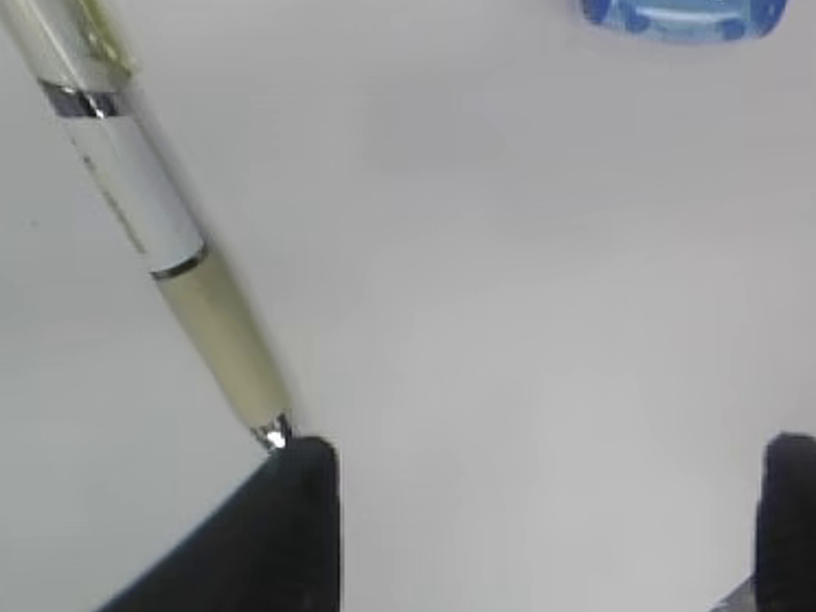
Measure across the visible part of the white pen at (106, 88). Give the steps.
True span ≈ 1.5 cm
Edge pixels: (58, 117), (134, 73)
Apparent span = sqrt((134 - 58)^2 + (117 - 73)^2) = 88 px
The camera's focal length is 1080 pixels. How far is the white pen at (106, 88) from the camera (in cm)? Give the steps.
Distance = focal length * true span / apparent span = 1080 * 1.5 / 88 = 18.4 cm
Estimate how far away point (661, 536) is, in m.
0.26
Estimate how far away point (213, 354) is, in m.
0.22
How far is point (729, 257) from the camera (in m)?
0.23
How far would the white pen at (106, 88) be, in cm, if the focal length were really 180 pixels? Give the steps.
Distance = focal length * true span / apparent span = 180 * 1.5 / 88 = 3.1 cm
